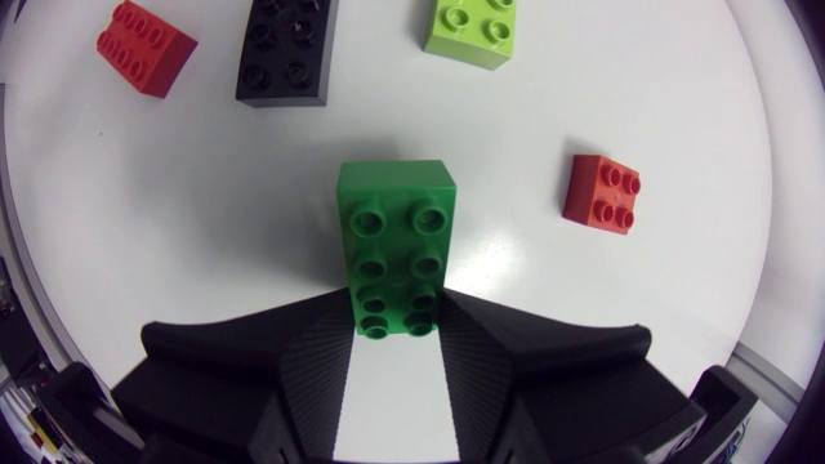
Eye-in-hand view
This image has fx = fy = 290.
If a detector's box slid from the small red brick near <602, 193> onto the black brick near <286, 48> by mistake, did it slide right or left? Answer: Left.
Is the left half of the image free of the small red brick near <602, 193>? Answer: Yes.
With a gradient filter shading the lower part of the frame, which of the long brick near <396, 245> or the black brick near <286, 48> receives heavier shading? Answer: The long brick.
